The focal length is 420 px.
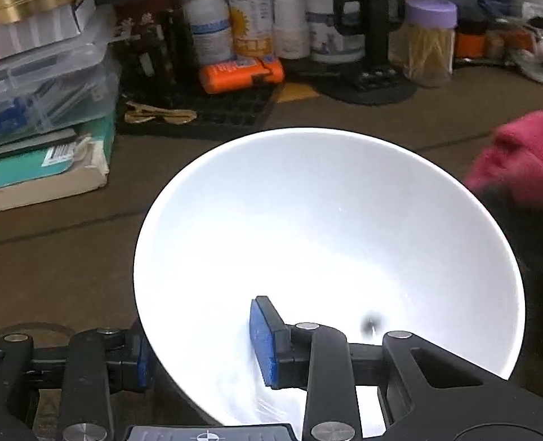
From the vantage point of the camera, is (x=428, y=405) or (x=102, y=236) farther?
(x=102, y=236)

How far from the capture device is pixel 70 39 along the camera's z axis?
24.2 cm

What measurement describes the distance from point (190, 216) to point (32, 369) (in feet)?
0.245

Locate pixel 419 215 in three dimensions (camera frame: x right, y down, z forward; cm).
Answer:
(5.9, -0.2, 15.9)

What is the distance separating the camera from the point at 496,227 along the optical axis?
5.44 inches

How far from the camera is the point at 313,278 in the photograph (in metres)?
0.165

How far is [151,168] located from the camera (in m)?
0.275

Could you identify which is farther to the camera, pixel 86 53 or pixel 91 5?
pixel 91 5

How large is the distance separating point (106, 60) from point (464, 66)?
334 mm

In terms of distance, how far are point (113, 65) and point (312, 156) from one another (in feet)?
0.632

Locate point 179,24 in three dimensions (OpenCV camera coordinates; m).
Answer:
(-0.070, -0.159, 0.308)

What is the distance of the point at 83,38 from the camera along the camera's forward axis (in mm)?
240

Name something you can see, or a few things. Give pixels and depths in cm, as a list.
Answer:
- toothpick jar [428, 41]: 31.9 cm
- orange tube [240, 74]: 31.9 cm
- book [19, 182]: 24.5 cm

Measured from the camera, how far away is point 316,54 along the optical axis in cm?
37.0

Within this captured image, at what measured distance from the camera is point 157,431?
0.059 meters

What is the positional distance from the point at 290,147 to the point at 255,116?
149mm

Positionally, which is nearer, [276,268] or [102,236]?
[276,268]

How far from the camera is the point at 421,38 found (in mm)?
320
